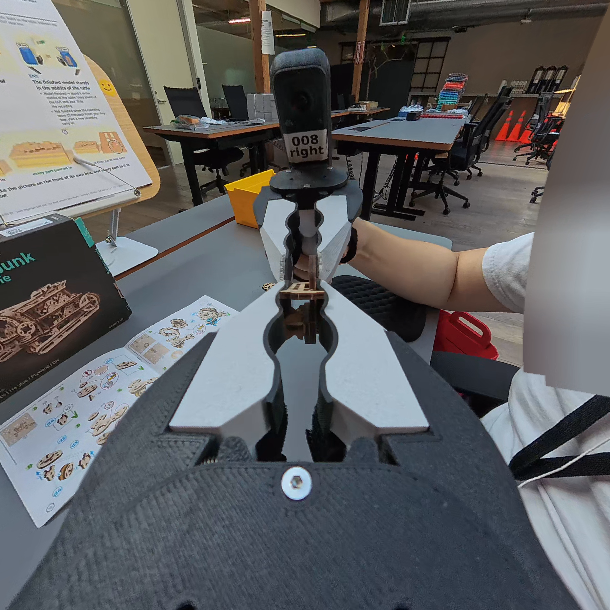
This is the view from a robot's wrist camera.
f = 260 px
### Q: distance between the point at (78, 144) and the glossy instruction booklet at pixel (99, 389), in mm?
Around 408 millimetres, point to point.

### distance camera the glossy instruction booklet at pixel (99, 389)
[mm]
It's roughly 315 millimetres from the lens.

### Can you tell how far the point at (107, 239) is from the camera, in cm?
Around 58 centimetres.

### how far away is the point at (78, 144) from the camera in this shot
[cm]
Around 43 centimetres.

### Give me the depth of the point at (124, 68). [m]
Around 3.49 metres.

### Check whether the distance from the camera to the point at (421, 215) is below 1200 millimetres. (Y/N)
N

